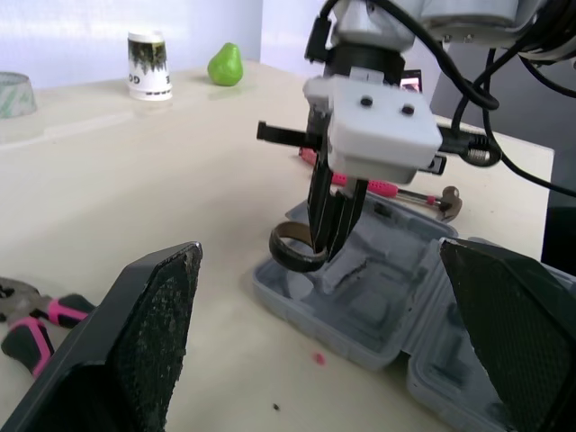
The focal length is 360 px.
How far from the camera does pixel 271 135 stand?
9.13 inches

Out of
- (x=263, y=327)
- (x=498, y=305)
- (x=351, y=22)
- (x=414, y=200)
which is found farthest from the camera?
(x=414, y=200)

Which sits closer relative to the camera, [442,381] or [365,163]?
[365,163]

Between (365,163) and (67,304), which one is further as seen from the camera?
(67,304)

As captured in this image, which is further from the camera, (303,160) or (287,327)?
(303,160)

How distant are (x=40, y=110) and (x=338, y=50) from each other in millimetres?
549

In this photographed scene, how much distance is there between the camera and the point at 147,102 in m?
0.631

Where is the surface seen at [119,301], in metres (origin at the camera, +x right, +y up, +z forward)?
(-0.031, -0.016, 0.064)

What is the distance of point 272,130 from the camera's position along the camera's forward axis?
0.759ft

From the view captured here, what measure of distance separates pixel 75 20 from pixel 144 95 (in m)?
0.228

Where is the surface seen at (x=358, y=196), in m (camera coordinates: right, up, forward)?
(0.043, 0.012, 0.225)

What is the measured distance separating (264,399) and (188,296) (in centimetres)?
14.3

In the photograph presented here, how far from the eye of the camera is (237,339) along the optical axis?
0.779ft

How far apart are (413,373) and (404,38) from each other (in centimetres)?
18.8

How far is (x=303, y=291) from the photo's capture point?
0.878ft

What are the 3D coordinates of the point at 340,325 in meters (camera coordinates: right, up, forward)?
(0.034, -0.075, 0.244)

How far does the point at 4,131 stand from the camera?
0.472 meters

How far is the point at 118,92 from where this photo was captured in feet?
2.181

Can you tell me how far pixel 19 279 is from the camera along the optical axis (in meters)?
0.261

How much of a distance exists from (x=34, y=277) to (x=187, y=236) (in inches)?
4.69

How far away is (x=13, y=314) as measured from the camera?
221mm

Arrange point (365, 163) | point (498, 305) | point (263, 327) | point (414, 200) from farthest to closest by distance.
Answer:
1. point (414, 200)
2. point (263, 327)
3. point (365, 163)
4. point (498, 305)

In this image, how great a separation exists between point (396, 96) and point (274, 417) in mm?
180
